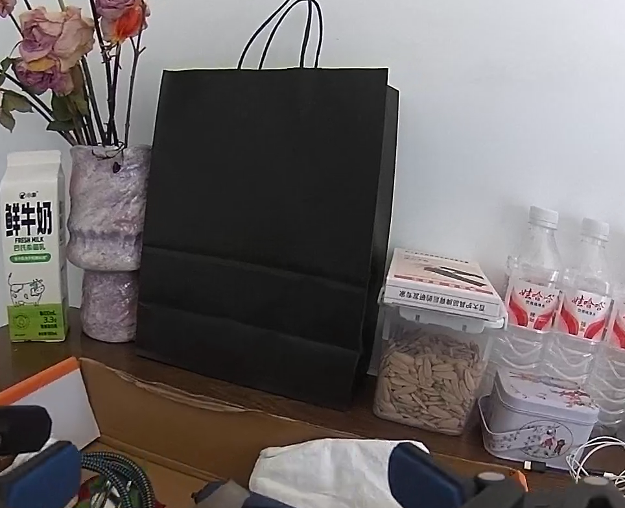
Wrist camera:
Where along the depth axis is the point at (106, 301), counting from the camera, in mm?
Somewhere near 549 mm.
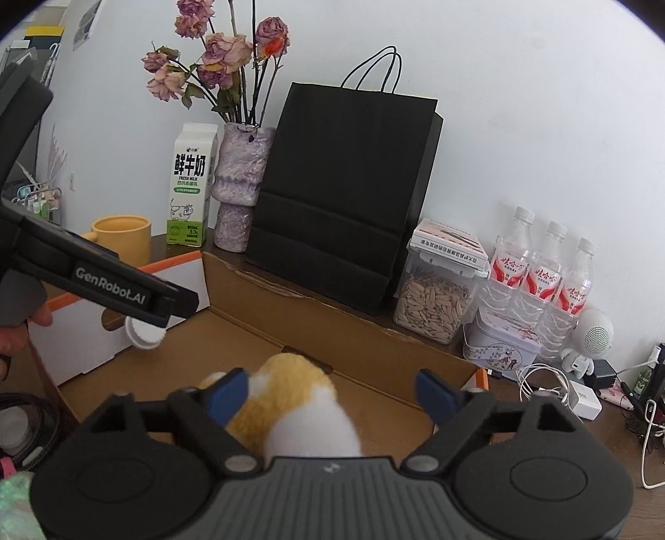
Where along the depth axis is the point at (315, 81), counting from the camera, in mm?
Somewhere near 499 mm.
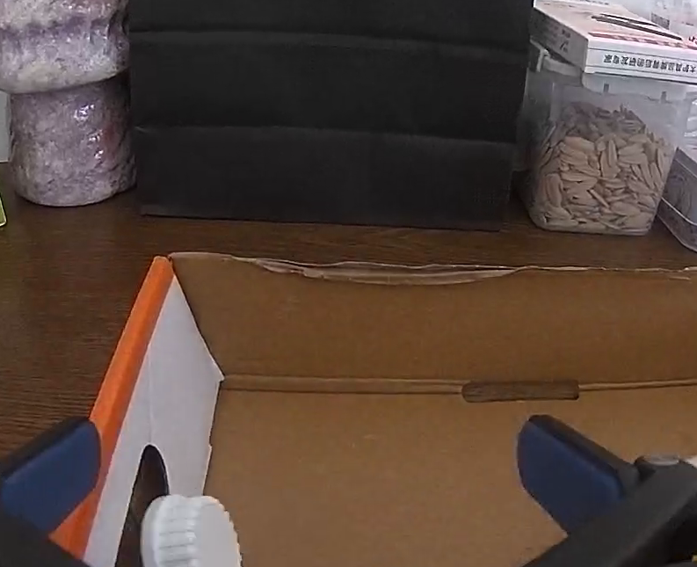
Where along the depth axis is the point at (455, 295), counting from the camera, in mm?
Somewhere near 279 mm.
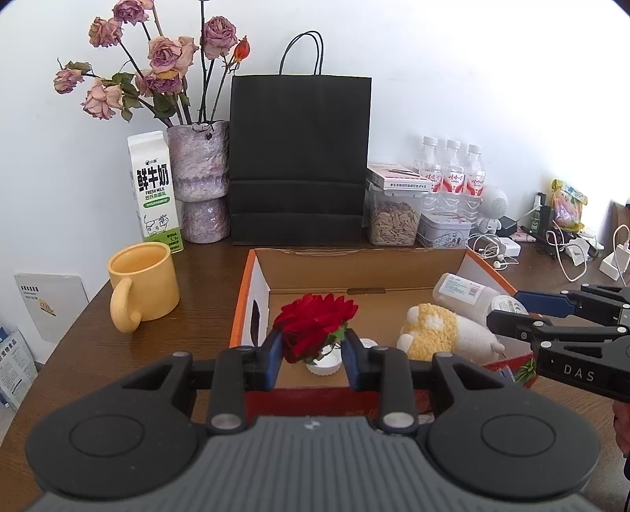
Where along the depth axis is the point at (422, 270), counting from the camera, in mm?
Somewhere near 432 mm.
